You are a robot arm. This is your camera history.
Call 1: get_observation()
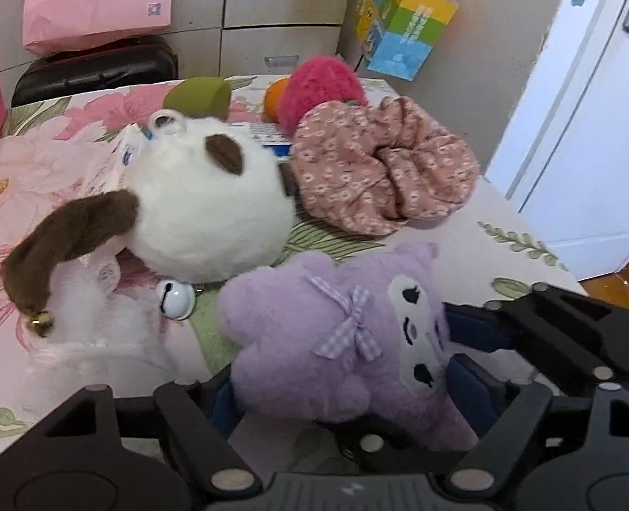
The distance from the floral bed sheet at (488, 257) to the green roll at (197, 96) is 22.4 centimetres.
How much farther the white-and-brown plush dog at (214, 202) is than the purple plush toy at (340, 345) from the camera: 2.7 centimetres.
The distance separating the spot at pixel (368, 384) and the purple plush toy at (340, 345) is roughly 1.8 centimetres.
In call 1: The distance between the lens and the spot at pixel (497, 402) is 10.1 centimetres.
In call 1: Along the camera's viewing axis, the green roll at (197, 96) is 26.6 centimetres out.
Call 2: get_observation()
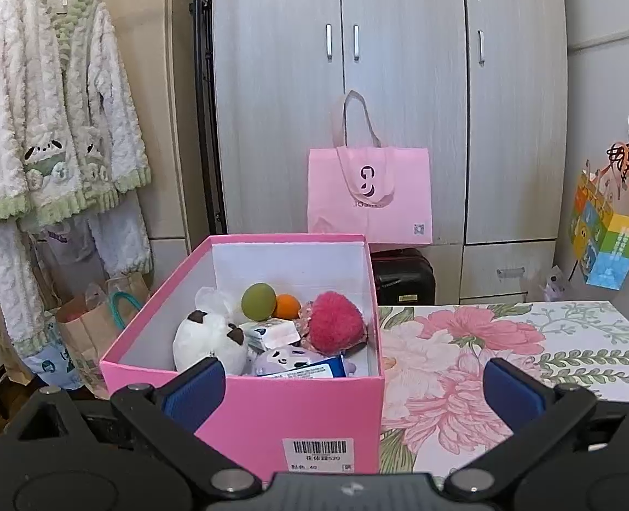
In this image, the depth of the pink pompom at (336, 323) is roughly 40.8 centimetres.
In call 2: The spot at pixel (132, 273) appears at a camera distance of 119.3 centimetres.
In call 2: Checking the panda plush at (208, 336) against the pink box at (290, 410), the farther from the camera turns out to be the panda plush.
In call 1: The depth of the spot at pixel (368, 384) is 12.7 centimetres.
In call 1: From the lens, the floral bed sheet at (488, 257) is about 23.8 centimetres away.
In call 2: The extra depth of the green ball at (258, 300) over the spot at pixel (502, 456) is 39.4 centimetres.
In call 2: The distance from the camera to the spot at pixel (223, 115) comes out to 104.7 centimetres.
